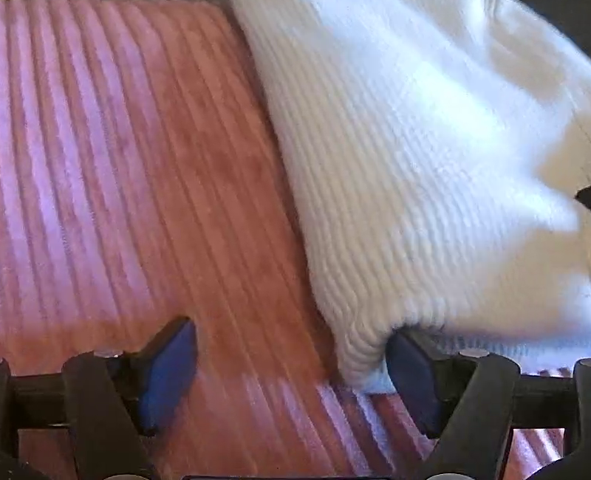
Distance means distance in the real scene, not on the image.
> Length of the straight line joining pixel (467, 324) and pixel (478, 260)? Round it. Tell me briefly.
Just about 1 inch.
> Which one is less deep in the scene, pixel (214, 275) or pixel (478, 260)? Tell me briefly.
Should be pixel (478, 260).
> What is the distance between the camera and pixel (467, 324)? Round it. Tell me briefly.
Roughly 6 inches from the viewpoint.
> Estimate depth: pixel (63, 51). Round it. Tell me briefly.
Roughly 9 inches from the viewpoint.
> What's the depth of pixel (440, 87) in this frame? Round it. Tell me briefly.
Roughly 8 inches.
